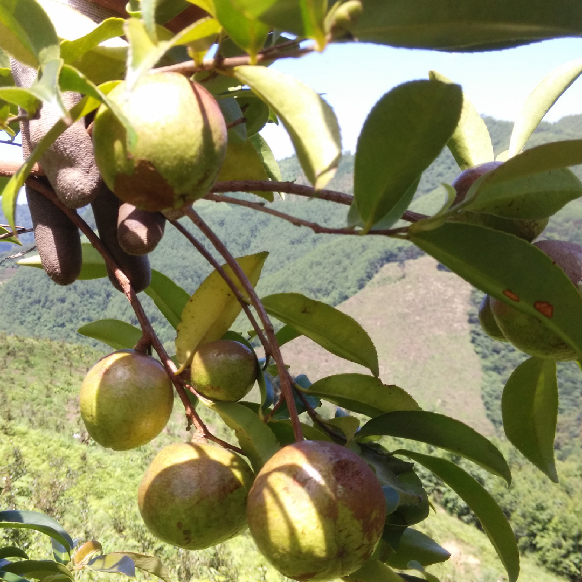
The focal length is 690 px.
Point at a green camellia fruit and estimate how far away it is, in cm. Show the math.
Position in the image: (161, 142)
Endpoints: (129, 202), (194, 82)
Apparent span = sqrt((194 - 129)^2 + (202 - 82)^2) = 136 px
Actual span ≈ 4.0 cm
Depth = focal length * actual span / apparent span = 690 * 4.0 / 136 = 20.3 cm
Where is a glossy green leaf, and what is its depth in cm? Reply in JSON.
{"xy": [520, 281], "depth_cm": 22.7}
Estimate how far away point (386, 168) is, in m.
0.223
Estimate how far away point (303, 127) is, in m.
0.182
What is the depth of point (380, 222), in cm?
22.7
